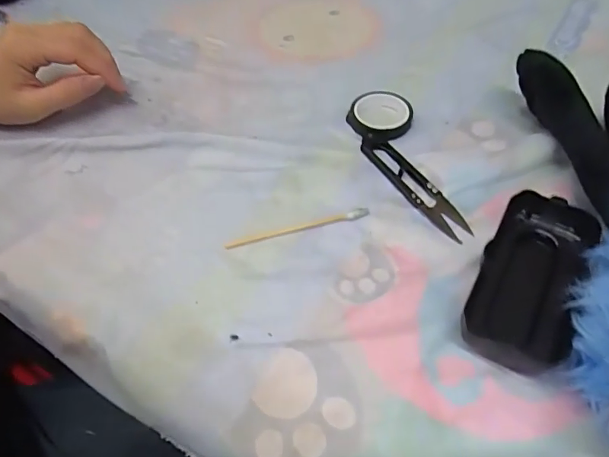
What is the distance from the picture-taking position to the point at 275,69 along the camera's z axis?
0.402 m

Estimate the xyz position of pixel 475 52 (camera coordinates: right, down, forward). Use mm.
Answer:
(154, -158, 414)

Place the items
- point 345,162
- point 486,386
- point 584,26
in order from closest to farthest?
1. point 486,386
2. point 345,162
3. point 584,26

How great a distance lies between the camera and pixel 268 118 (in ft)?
1.182

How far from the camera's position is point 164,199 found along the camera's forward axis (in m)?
0.317

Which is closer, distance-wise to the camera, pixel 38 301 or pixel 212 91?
pixel 38 301

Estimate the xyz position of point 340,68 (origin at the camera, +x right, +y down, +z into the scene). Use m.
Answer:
(0.032, -0.143, 0.411)

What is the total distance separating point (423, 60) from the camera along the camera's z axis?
0.412m

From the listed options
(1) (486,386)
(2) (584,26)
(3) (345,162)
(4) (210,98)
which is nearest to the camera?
(1) (486,386)

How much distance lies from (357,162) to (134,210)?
161 millimetres

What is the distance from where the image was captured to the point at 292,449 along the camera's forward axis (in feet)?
0.733

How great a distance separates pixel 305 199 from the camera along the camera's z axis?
1.030ft

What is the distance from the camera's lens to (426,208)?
311 millimetres

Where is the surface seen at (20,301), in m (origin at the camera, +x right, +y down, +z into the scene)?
(-0.178, 0.046, 0.286)

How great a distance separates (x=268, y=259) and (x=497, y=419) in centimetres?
15.3

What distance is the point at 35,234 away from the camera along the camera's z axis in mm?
300

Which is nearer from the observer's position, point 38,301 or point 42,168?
point 38,301

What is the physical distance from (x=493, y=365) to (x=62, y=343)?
0.250 meters

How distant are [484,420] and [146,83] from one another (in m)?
0.360

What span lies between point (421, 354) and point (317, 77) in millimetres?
259

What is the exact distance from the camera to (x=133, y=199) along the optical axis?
31.8 centimetres

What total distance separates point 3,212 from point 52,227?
0.041 metres

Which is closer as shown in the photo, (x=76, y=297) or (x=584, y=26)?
(x=76, y=297)
